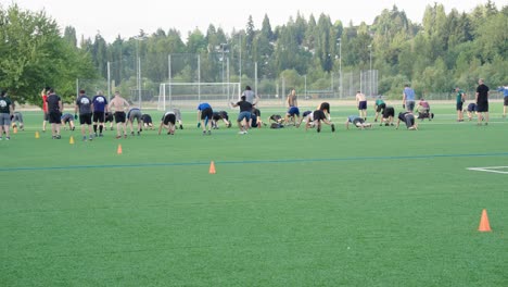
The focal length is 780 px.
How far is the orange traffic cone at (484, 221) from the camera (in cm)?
780.9
